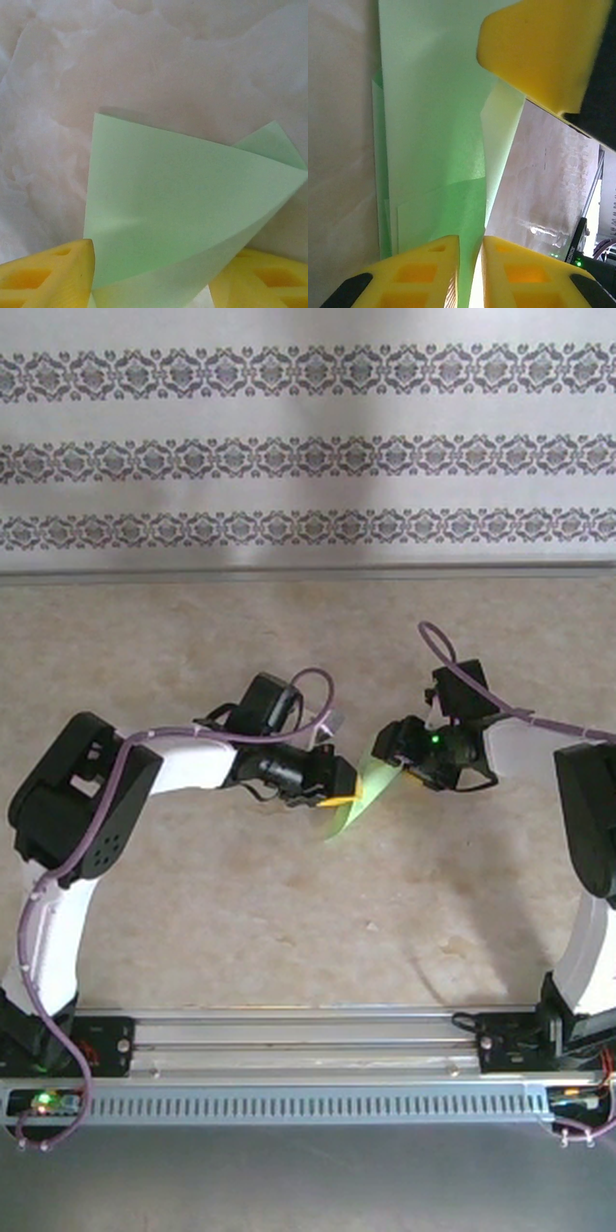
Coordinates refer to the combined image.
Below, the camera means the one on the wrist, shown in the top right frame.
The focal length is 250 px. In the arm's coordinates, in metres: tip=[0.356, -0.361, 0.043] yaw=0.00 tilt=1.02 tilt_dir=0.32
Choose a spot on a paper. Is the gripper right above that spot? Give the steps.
Paper: pixel (434, 128)
Spot straight below the gripper: (435, 236)
Error right in the picture ~ 0.003 m
Error up in the picture ~ 0.043 m
Picture right, in the arm's axes = (cos(yaw), sin(yaw)) = (cos(0.00), sin(0.00)) = (1.000, 0.000)
Picture up, in the arm's axes = (-sin(yaw), cos(yaw)) = (0.000, 1.000)
Move = error right * picture right + error up * picture up = 0.003 * (1.000, 0.000) + 0.043 * (0.000, 1.000) = (0.003, 0.043) m
Goal = tip + move = (0.356, -0.361) + (0.003, 0.043) = (0.359, -0.318) m
Distance to move = sqrt(0.003**2 + 0.043**2) = 0.043 m
Lined up (within 0.02 m)? 0.043 >= 0.02, so no
